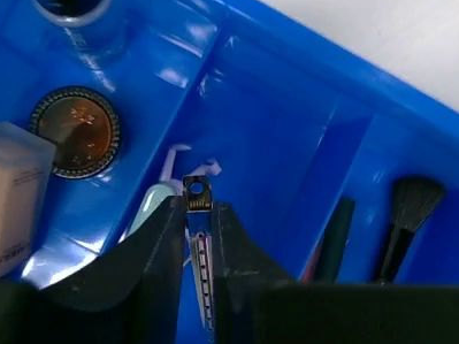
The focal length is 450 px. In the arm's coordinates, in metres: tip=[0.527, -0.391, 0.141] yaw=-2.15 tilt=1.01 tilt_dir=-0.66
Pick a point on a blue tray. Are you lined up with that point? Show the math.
Blue tray: pixel (304, 125)
Going straight down, the gripper lands at: (195, 210)
Gap right in the picture ≈ 0.071 m
Gap up in the picture ≈ 0.050 m
Picture right, in the arm's axes = (cos(yaw), sin(yaw)) = (cos(-2.15), sin(-2.15)) = (-0.547, -0.837)
Picture up, in the arm's axes = (-sin(yaw), cos(yaw)) = (0.837, -0.547)
Move = gap right × picture right + gap up × picture up = 0.071 × (-0.547, -0.837) + 0.050 × (0.837, -0.547) = (0.003, -0.087) m
Goal = tip + move = (0.527, -0.391) + (0.003, -0.087) = (0.530, -0.478) m
Distance to move = √(0.003² + (-0.087)²) = 0.087 m
Lined up (within 0.02 m)? 0.087 ≥ 0.02, so no
